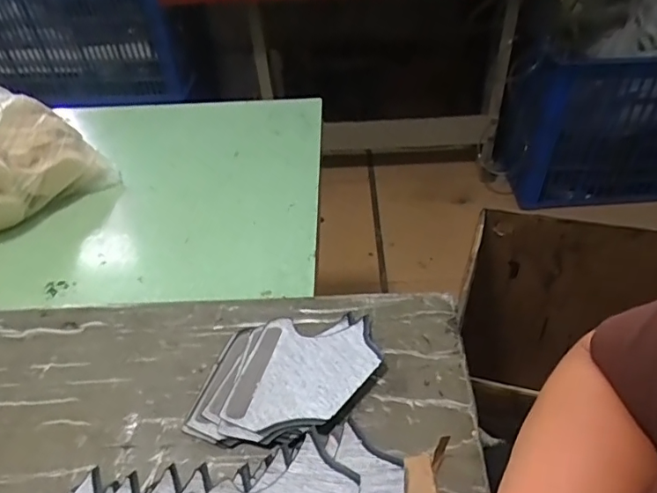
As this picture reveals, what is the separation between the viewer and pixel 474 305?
0.936 metres

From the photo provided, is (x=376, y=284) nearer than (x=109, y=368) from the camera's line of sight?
No

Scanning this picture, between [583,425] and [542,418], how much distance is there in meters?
0.028

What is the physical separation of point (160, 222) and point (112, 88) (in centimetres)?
105.2

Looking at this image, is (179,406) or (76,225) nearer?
(179,406)

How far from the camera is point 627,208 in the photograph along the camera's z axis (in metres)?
1.729

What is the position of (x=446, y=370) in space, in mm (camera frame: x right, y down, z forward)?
(102, 107, 450)

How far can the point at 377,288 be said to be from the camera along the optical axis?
1583mm

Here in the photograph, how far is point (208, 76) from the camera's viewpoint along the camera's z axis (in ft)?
5.385

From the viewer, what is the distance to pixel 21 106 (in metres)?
0.689

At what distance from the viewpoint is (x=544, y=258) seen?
827 millimetres

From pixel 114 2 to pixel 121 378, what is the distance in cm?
118.4

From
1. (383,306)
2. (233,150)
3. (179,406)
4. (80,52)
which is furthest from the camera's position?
(80,52)

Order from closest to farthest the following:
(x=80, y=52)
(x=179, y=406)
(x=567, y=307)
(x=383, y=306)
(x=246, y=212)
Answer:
1. (x=179, y=406)
2. (x=383, y=306)
3. (x=246, y=212)
4. (x=567, y=307)
5. (x=80, y=52)

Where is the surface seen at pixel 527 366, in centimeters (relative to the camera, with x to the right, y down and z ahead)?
(37.6, 22.6, 98.0)

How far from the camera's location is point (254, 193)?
71.1 centimetres

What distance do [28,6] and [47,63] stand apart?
0.535 feet

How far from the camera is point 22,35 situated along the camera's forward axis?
4.610ft

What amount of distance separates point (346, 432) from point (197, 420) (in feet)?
0.408

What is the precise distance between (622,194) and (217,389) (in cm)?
166.0

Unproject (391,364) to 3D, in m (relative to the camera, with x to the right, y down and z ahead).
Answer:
(0.055, 0.103, 0.458)

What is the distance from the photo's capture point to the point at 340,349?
0.460m

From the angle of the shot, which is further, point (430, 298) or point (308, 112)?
point (308, 112)
